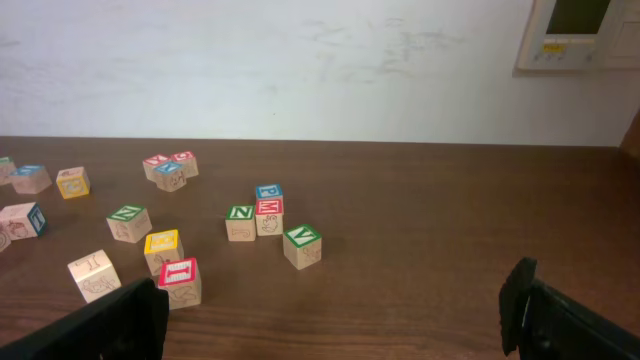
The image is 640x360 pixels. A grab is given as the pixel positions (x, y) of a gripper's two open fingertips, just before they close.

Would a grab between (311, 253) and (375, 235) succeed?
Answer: No

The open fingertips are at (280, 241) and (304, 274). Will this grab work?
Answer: Yes

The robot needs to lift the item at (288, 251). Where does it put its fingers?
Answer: [[264, 260], [330, 236]]

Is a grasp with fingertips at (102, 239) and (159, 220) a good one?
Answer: Yes

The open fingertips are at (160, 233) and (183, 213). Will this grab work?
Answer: No

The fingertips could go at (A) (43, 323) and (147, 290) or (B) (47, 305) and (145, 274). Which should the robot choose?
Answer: B

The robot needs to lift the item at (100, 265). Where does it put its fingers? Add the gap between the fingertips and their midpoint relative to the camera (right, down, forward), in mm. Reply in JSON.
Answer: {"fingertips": [[74, 297], [123, 273]], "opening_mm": 42, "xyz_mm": [-205, 101, 304]}

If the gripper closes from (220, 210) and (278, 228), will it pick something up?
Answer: No

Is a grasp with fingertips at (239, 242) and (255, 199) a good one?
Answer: Yes

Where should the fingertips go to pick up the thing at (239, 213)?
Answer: [[222, 221], [292, 213]]

